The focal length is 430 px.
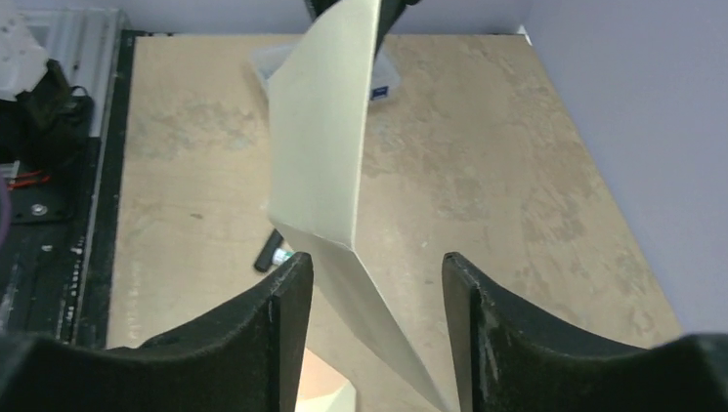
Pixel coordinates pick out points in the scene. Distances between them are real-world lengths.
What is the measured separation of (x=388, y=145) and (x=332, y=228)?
520mm

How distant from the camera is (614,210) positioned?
0.63m

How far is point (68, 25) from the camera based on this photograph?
68.4 centimetres

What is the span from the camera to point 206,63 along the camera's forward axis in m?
0.69

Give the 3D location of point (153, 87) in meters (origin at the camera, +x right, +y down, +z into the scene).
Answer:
(-0.314, -0.177, 0.649)

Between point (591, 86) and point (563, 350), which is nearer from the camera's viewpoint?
point (563, 350)

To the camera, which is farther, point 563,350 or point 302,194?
point 302,194

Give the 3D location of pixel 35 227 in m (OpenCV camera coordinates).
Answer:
(-0.385, 0.026, 0.509)

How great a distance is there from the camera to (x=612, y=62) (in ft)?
2.09

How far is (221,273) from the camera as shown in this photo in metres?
0.51

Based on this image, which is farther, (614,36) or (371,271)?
(614,36)

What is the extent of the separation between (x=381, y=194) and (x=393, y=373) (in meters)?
0.24

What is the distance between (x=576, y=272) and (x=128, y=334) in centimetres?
55.9

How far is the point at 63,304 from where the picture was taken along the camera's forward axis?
0.47m

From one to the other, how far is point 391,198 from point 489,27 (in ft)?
1.60

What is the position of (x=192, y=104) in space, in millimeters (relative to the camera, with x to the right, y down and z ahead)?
(-253, -150, 642)

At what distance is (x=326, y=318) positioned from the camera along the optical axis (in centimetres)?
49.7

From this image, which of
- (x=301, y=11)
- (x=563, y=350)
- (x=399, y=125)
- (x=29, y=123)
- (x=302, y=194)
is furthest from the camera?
(x=301, y=11)

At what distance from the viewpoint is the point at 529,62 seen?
79.0cm

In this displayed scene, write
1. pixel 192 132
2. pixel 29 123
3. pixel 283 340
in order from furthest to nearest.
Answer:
1. pixel 192 132
2. pixel 29 123
3. pixel 283 340

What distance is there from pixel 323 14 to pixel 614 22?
0.66 meters

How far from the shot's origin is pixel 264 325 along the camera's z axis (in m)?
0.10

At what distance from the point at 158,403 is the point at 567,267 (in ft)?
1.97
